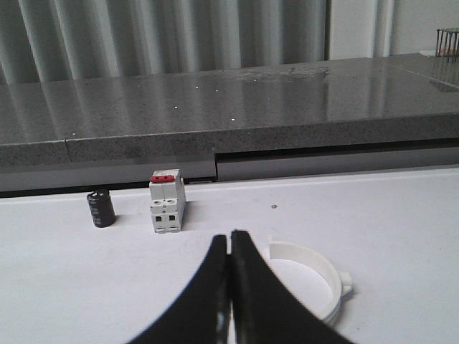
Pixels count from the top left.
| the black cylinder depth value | 48 centimeters |
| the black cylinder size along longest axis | 5 centimeters |
